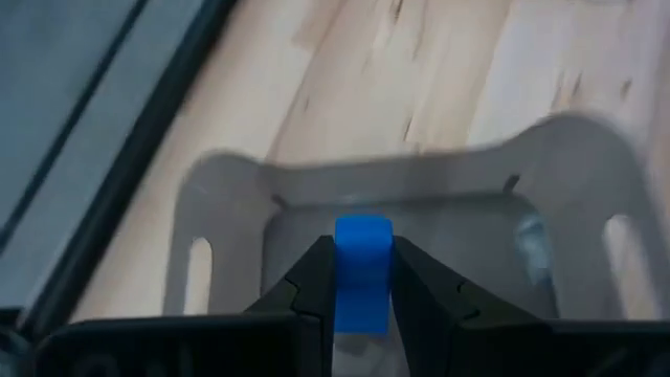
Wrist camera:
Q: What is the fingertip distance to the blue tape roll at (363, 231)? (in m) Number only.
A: 0.012
